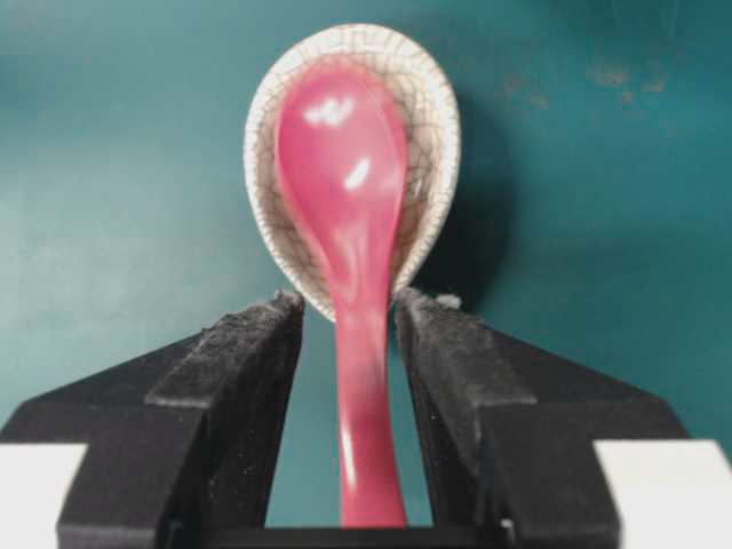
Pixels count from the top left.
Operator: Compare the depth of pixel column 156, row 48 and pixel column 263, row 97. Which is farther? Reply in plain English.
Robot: Pixel column 156, row 48 is farther.
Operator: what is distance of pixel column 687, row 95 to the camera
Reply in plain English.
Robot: The depth is 225 millimeters.
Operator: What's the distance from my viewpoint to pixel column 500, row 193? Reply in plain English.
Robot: Roughly 228 millimeters from the viewpoint.
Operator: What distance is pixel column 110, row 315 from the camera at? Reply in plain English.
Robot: Depth: 243 millimeters.
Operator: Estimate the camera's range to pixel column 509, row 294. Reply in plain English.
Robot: 221 millimeters.
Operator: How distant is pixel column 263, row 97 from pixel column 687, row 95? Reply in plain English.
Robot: Approximately 128 millimeters.
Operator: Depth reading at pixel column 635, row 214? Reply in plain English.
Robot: Somewhere near 219 millimeters.
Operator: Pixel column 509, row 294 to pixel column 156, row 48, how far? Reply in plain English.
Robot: Roughly 152 millimeters in a straight line.
